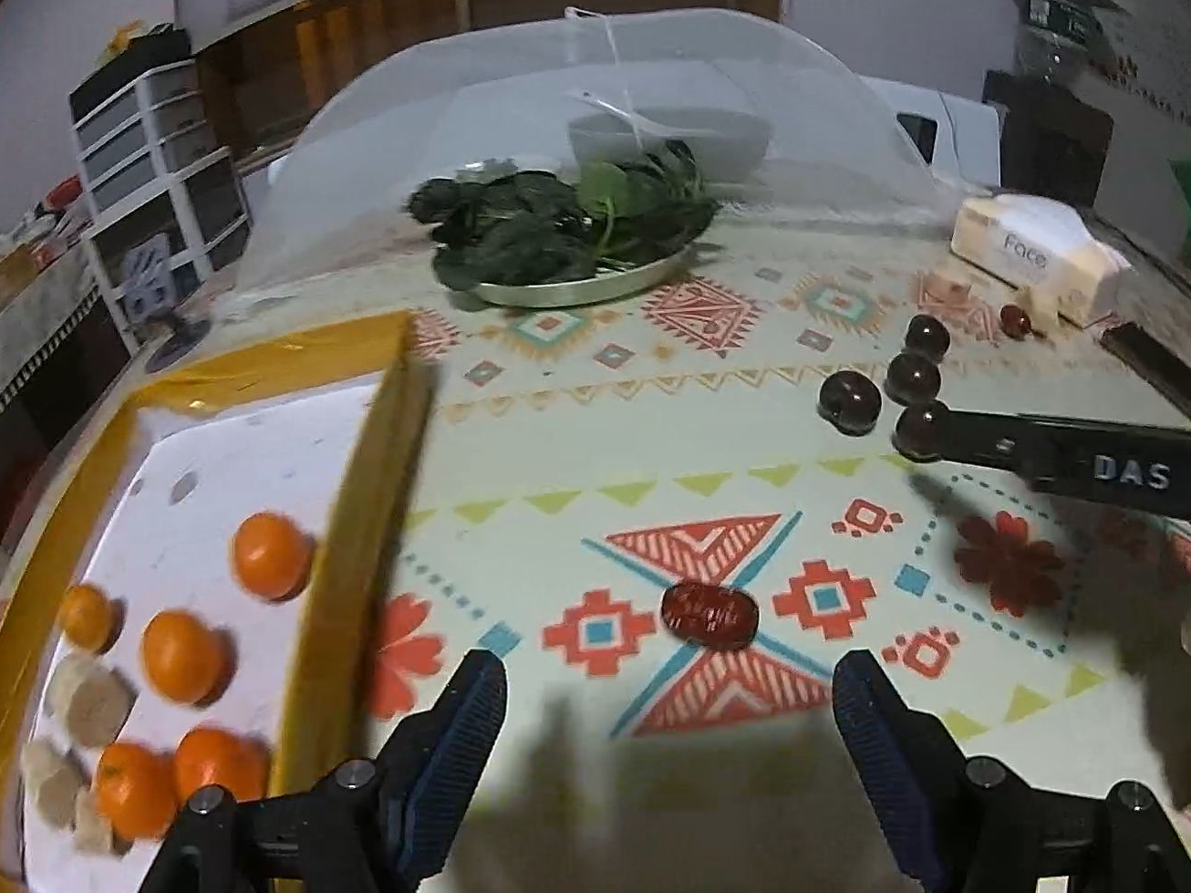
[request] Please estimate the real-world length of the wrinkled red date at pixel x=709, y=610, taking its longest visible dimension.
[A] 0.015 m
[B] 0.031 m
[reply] [B]
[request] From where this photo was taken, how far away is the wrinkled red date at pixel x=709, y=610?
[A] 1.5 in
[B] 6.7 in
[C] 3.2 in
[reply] [B]
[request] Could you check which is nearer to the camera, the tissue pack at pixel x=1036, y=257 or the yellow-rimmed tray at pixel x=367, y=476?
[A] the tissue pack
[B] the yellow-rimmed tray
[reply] [B]
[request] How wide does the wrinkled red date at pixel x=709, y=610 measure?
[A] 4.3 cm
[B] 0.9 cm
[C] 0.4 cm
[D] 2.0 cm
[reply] [D]
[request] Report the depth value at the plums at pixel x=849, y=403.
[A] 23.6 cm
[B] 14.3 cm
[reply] [A]
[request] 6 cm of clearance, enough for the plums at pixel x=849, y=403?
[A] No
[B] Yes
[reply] [B]
